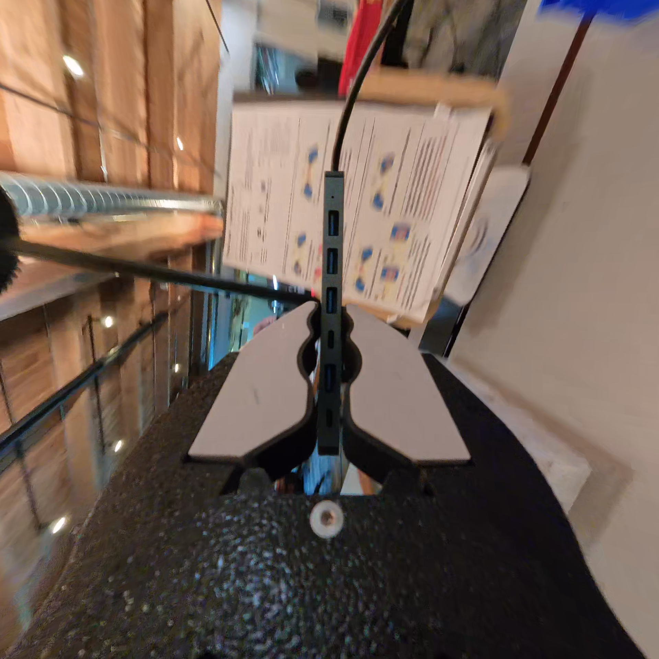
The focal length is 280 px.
- What's the range from the camera to pixel (x=315, y=2)?
- 4854 mm
- Is the slim grey hub at (x=331, y=307) more than 300 mm from where the picture was taken?
- no
- Which one is less deep in the scene, pixel (x=66, y=122) or pixel (x=581, y=228)?
- pixel (x=581, y=228)
- Depth comparison between pixel (x=37, y=80) and pixel (x=400, y=530): which is farther?
- pixel (x=37, y=80)
- Is pixel (x=286, y=236) at less than 700 mm from the camera?
- yes
- I'd like to know the distance between the slim grey hub at (x=331, y=307) and pixel (x=37, y=80).
- 3724 mm
